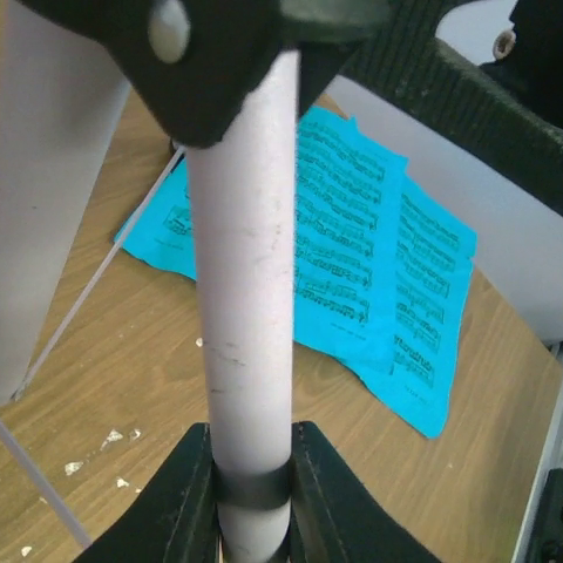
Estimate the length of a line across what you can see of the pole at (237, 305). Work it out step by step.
Actual span ≈ 1.2 cm
Edges: (200, 305), (293, 307)
Apparent span = √((293 - 200)² + (307 - 305)²) = 93 px
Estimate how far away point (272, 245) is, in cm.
5.4
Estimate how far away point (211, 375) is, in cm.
6.4
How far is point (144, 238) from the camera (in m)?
0.312
